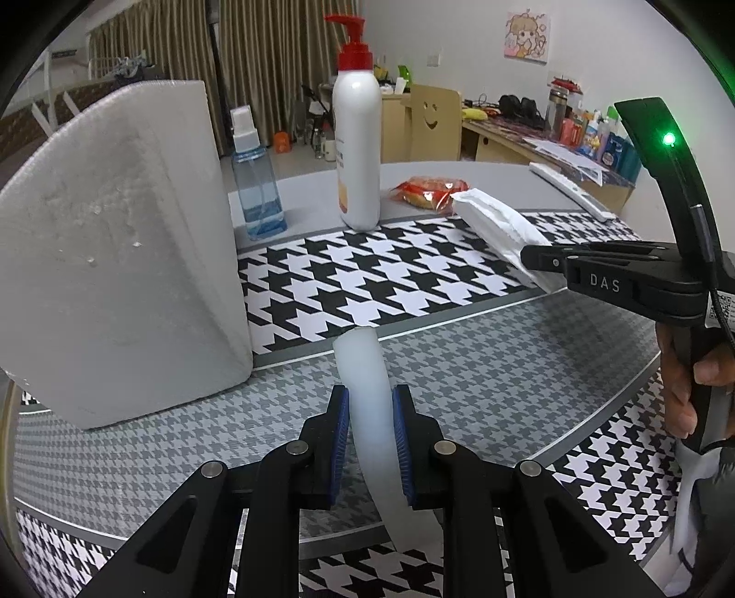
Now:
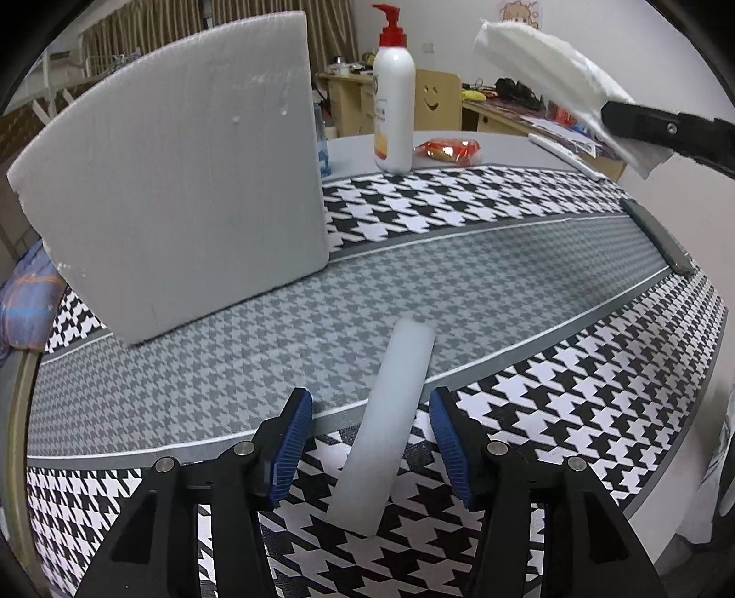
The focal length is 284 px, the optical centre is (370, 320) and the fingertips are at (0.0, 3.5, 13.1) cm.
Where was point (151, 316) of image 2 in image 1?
[94, 414]
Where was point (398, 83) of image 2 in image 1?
[357, 120]
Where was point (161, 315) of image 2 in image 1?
[102, 414]
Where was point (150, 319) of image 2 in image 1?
[90, 414]
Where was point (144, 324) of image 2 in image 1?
[87, 418]
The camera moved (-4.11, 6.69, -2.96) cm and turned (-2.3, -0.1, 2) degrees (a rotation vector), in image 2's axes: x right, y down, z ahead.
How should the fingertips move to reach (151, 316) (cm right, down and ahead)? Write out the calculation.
Same point in image 1: (94, 414)
Lens distortion: too large to triangulate
Depth by eye ≈ 14.2 cm
Right of the camera ≈ -14.1 cm
Down from the camera ≈ -0.2 cm
From the fingertips = (right, down, depth) − fingertips = (-14.1, -0.2, 14.2) − (0.0, 3.5, 13.1) = (-14.1, -3.7, 1.1) cm
Between the fingers? no
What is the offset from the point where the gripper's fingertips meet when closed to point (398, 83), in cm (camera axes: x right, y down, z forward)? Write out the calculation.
Same point in image 1: (357, 120)
Lens distortion: too large to triangulate
Depth by eye ≈ 19.5 cm
Right of the camera ≈ 2.6 cm
Down from the camera ≈ -22.2 cm
From the fingertips = (right, down, depth) − fingertips = (2.6, -22.2, 19.5) − (0.0, 3.5, 13.1) = (2.6, -25.7, 6.4) cm
Between the fingers? no
